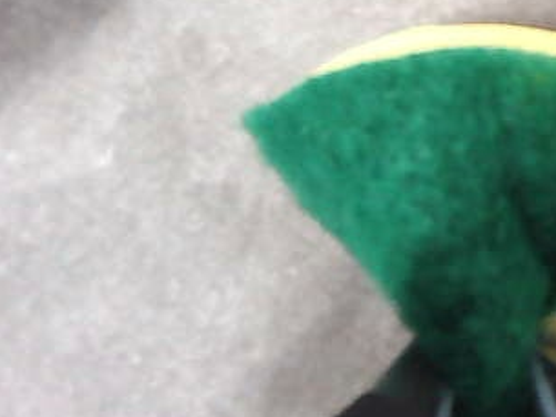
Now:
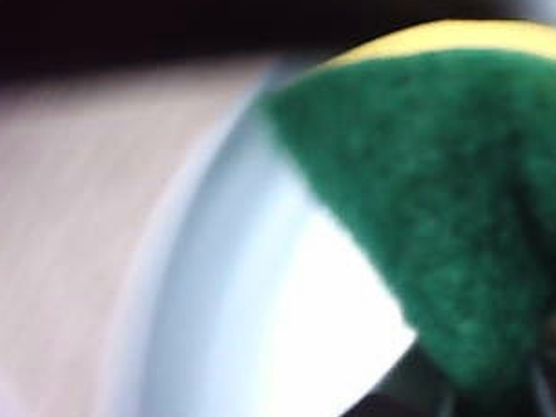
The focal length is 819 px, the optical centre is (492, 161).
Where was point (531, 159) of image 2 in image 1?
moved
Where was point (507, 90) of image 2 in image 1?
moved
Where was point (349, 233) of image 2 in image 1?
moved
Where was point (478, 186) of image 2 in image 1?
moved
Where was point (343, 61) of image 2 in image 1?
moved
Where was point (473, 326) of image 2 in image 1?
moved
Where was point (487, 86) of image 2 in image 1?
moved
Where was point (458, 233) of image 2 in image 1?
moved
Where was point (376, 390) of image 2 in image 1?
on the gripper
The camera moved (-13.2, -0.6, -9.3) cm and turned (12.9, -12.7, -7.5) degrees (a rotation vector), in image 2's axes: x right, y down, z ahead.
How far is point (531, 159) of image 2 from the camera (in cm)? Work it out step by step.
In image 1: it moved, so can't triangulate
Estimated depth ~ 13.3 cm
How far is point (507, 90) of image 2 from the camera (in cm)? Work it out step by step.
In image 1: it moved, so can't triangulate
Estimated depth ~ 14.1 cm
